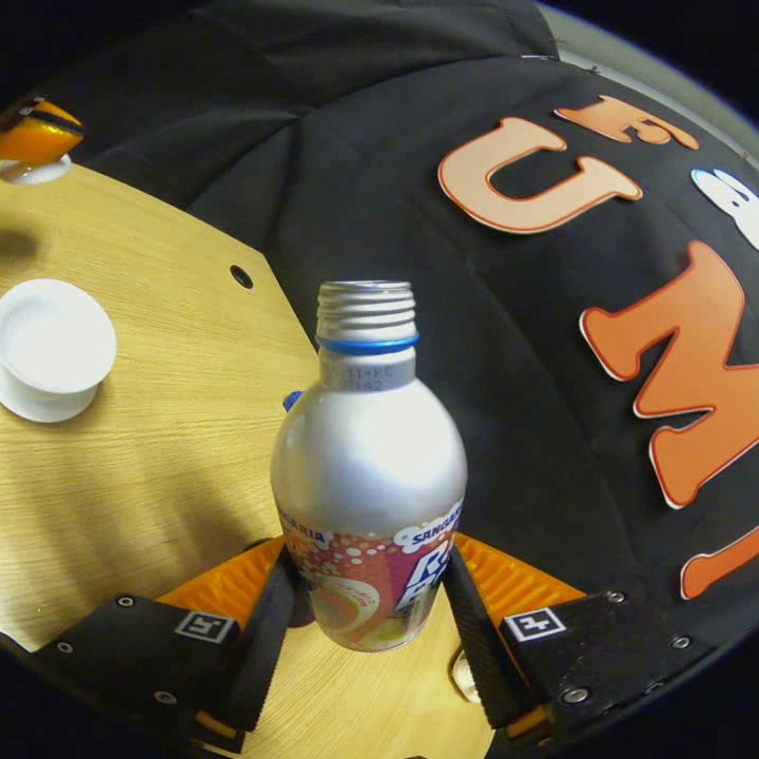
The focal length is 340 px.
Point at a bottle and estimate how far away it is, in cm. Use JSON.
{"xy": [369, 464], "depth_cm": 8.2}
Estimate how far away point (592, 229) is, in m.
0.336
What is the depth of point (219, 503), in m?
0.254
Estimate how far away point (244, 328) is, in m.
0.439
